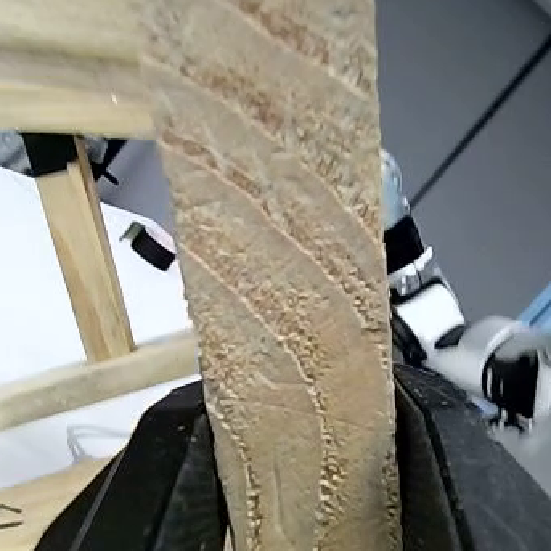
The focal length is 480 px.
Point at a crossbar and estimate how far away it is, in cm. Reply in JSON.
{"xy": [52, 392], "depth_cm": 25.0}
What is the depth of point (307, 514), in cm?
7.8
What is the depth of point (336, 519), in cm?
7.8
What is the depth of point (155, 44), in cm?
6.6
